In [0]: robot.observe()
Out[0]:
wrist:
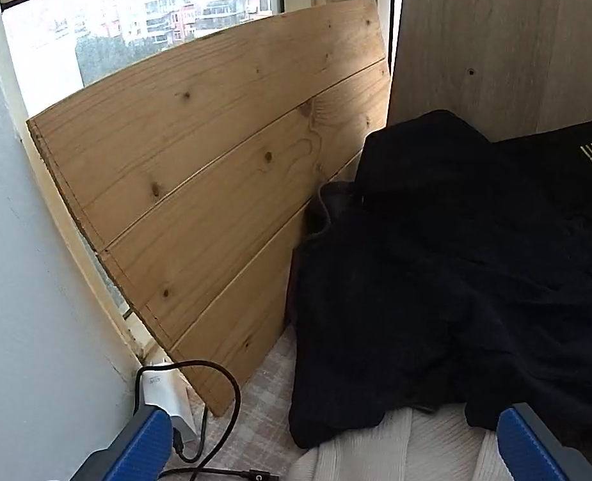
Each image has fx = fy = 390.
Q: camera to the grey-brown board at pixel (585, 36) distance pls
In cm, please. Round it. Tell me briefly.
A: It's about 28 cm away.
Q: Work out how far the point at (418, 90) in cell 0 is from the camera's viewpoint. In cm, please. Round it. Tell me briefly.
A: Roughly 41 cm.
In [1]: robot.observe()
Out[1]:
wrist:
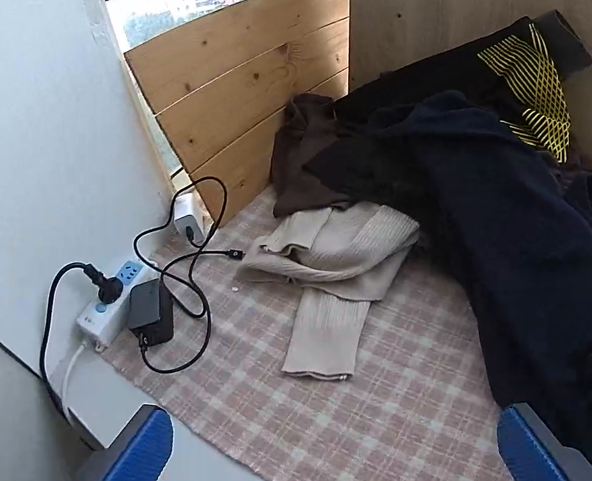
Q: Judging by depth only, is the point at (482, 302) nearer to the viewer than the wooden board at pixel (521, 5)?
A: Yes
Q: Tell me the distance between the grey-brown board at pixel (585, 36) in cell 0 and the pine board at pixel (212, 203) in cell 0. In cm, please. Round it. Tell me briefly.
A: Close to 40 cm.
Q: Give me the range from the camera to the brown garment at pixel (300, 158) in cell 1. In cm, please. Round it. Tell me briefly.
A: Around 51 cm.
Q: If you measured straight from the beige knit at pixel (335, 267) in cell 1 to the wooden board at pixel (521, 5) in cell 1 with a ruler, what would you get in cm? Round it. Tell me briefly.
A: It's about 45 cm.
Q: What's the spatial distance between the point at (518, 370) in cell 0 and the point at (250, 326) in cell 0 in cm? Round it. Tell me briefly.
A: About 21 cm, straight-line.
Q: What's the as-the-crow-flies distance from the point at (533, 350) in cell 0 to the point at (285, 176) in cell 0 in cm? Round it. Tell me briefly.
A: About 24 cm apart.
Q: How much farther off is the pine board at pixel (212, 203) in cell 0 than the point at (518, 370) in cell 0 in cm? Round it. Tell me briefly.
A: Close to 6 cm.
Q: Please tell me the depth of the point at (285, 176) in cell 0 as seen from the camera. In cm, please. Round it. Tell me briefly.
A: Maybe 34 cm.
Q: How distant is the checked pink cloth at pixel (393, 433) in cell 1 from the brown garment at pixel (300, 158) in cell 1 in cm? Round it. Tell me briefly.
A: 36 cm
